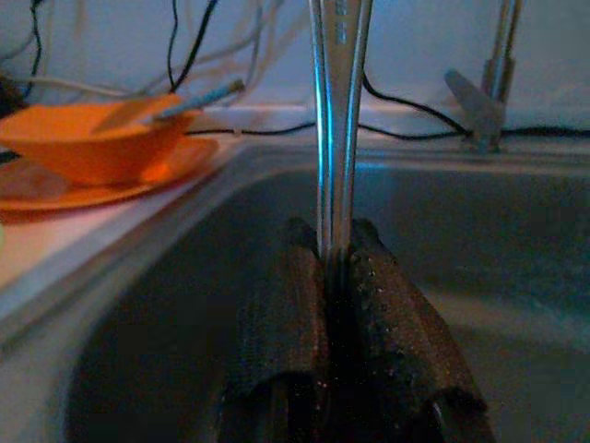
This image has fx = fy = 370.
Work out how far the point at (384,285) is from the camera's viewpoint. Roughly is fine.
Roughly 7 centimetres.
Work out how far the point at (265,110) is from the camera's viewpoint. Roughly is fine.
Roughly 48 centimetres.
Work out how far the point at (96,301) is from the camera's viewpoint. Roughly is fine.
Roughly 19 centimetres.
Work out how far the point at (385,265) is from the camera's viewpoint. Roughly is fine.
Roughly 7 centimetres.
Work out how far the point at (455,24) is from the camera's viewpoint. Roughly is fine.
Roughly 37 centimetres.
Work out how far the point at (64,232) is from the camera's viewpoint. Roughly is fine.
Roughly 27 centimetres.
